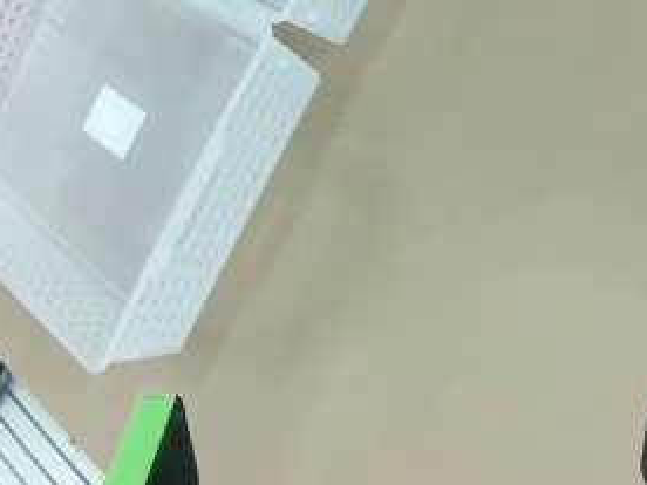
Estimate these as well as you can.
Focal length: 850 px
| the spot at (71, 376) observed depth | 0.573 metres |
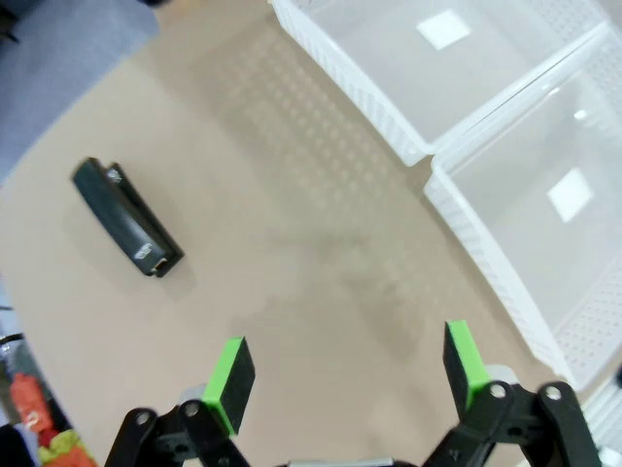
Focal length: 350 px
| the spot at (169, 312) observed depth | 0.293 metres |
